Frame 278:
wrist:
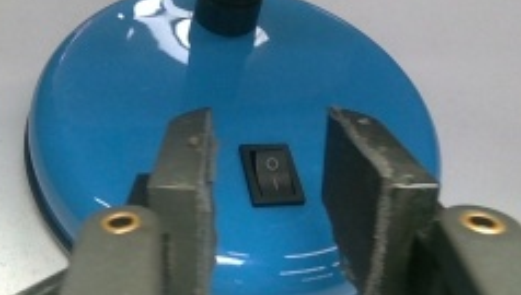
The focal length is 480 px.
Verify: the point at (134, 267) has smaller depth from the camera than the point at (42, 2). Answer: yes
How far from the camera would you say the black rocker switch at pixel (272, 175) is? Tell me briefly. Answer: It's roughly 13.6 cm from the lens.
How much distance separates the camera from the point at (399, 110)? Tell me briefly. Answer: Looks like 16.9 cm.
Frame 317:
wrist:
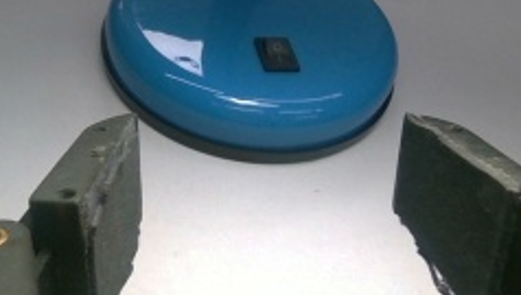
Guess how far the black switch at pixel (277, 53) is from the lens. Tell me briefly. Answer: The camera is 19.9 cm from the black switch at pixel (277, 53).
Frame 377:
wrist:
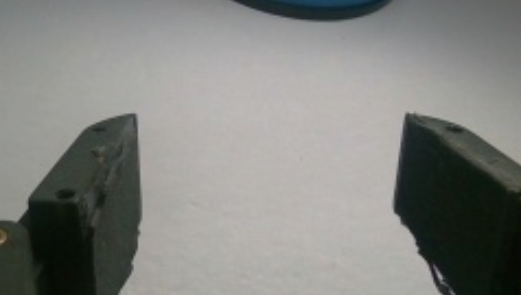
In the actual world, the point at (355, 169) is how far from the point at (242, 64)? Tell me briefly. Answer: I get 7.3 cm.
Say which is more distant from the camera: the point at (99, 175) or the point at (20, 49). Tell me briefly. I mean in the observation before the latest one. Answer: I think the point at (20, 49).
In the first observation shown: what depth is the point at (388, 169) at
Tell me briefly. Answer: Estimated at 7.7 cm.
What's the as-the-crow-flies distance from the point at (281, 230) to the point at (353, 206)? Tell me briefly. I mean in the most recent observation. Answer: Around 3.2 cm, point to point.
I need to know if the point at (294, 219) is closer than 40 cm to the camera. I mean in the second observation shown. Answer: yes
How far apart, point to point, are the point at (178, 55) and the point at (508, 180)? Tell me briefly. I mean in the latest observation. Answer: About 17.3 cm apart.
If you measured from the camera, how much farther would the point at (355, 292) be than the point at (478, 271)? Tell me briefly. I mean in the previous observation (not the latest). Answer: 8.6 cm.
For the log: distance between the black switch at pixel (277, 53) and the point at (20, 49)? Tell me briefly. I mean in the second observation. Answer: Just about 11.9 cm.
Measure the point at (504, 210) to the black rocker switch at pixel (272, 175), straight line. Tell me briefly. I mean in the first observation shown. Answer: Somewhere around 10.0 cm.
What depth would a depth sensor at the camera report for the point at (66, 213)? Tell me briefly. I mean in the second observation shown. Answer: Its depth is about 6.6 cm.
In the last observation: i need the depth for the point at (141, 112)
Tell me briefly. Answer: That's 19.6 cm.
